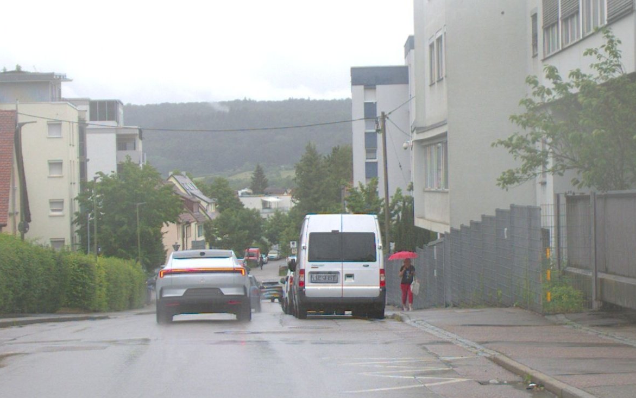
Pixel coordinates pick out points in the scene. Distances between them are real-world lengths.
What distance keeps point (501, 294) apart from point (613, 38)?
7.53 meters

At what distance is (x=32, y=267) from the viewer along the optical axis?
182 feet

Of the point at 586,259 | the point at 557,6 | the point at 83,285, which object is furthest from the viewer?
the point at 83,285

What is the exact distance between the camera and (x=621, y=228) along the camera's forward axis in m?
35.3

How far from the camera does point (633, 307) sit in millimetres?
34779

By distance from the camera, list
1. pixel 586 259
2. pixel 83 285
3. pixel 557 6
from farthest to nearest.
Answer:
1. pixel 83 285
2. pixel 557 6
3. pixel 586 259

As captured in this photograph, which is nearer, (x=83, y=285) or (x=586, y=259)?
(x=586, y=259)

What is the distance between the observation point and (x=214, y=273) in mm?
37442

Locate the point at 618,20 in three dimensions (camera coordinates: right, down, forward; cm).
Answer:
(749, -439, 4658)

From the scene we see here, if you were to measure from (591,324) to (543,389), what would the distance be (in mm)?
14877

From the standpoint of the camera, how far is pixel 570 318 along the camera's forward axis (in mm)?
34787

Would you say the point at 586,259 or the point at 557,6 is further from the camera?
the point at 557,6

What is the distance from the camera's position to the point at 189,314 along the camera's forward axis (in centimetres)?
3759

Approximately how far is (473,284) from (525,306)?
440 inches

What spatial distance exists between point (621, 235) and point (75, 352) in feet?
43.6

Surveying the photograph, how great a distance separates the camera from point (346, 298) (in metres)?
40.6

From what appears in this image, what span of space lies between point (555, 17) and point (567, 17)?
2.78 m

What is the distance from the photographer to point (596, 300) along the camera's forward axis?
35.9 metres

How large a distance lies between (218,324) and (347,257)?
4.44 meters

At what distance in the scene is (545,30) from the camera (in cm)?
6191

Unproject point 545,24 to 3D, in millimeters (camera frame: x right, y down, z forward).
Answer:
(7553, -5761, 62254)

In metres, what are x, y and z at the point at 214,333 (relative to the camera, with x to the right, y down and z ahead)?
(-2.09, 2.69, 37.47)
